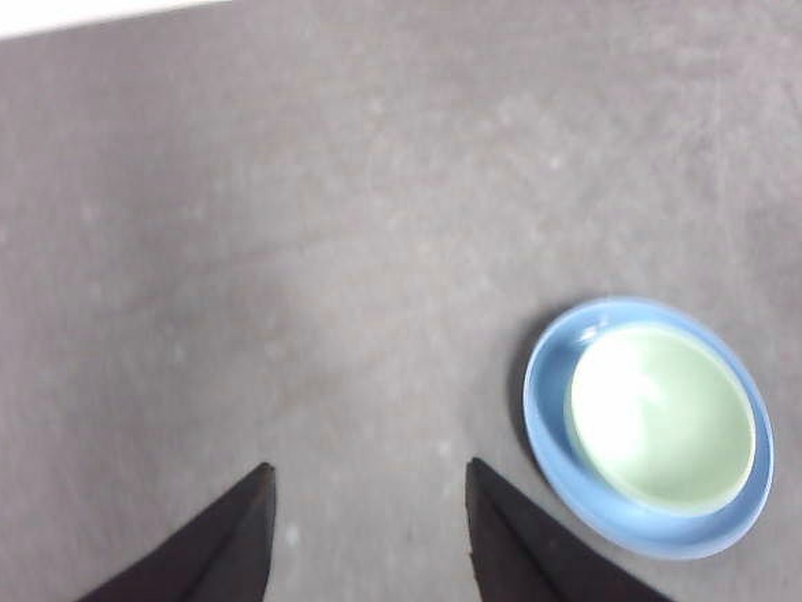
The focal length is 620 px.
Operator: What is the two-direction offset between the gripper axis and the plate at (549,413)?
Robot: 0.137 m right / 0.162 m down
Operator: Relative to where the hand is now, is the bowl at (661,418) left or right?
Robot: right
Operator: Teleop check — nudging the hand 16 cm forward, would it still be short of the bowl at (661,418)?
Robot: yes
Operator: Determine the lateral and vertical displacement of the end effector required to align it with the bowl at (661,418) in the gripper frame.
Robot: 0.230 m right / 0.172 m down
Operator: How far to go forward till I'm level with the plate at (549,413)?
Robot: roughly 0.331 m
